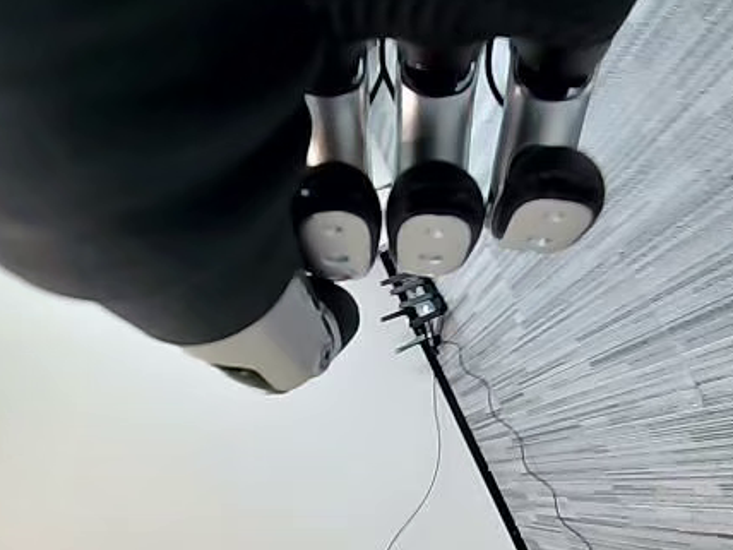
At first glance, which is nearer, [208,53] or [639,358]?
[208,53]

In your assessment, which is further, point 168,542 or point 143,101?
point 168,542

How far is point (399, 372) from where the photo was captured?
205.4 cm

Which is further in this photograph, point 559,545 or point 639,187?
point 559,545

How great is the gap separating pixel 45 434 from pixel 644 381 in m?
1.806

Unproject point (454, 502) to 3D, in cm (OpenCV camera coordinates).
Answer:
(34.0, 87.7, 190.3)

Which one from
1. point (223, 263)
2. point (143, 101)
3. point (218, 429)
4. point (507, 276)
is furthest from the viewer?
point (218, 429)

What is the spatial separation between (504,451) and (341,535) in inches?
25.93

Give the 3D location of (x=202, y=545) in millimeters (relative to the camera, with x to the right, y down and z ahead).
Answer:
(-551, 912, 1685)

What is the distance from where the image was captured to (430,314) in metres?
1.946

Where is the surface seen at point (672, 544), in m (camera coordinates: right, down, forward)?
(0.686, 0.602, 1.078)

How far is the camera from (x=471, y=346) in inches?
70.63

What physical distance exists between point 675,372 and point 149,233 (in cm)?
106.7

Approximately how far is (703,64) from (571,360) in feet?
2.344

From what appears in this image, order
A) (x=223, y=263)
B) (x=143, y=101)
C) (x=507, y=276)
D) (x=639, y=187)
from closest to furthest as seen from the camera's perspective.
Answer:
1. (x=143, y=101)
2. (x=223, y=263)
3. (x=639, y=187)
4. (x=507, y=276)

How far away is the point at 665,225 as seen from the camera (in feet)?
2.864

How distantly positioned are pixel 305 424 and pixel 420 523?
1.868ft

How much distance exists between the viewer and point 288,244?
92 millimetres

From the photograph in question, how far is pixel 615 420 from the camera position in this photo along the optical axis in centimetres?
114.6

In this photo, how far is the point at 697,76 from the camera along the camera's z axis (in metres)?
0.755

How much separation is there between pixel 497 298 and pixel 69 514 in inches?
60.15

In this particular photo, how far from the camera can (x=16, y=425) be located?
171.1cm

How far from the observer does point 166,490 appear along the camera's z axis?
1725mm
